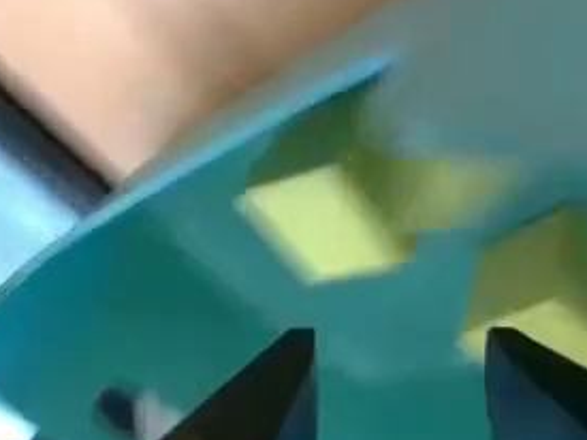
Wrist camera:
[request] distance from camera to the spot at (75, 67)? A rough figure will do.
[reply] 8 inches
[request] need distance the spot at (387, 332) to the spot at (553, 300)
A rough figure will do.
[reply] 4 inches
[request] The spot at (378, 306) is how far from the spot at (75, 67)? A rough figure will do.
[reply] 5 inches
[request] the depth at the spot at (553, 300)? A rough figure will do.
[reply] 6 inches
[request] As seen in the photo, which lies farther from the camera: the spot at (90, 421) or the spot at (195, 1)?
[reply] The spot at (90, 421)
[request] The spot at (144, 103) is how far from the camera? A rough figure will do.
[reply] 8 inches
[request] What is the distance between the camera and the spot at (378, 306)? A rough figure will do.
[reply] 9 inches
